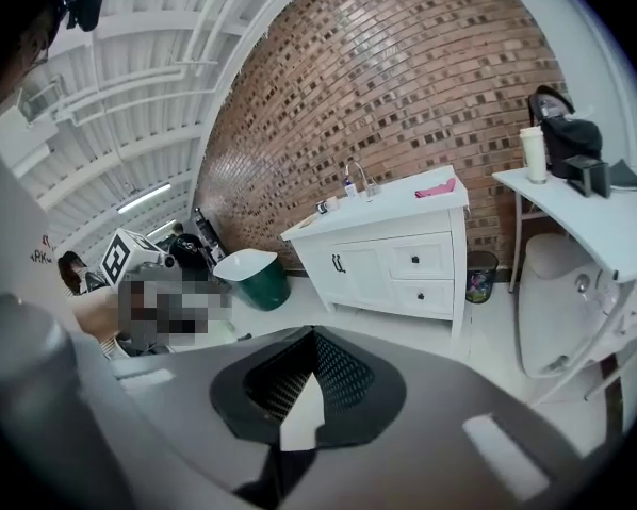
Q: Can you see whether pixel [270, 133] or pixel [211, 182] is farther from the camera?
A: pixel [211, 182]
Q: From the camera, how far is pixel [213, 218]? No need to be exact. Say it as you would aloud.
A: three hundred sixty-six centimetres
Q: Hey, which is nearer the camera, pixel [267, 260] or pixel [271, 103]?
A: pixel [271, 103]
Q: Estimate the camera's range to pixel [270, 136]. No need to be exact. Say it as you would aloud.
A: one hundred thirty-two centimetres
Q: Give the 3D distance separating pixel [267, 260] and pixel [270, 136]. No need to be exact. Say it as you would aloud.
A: one hundred thirty-five centimetres
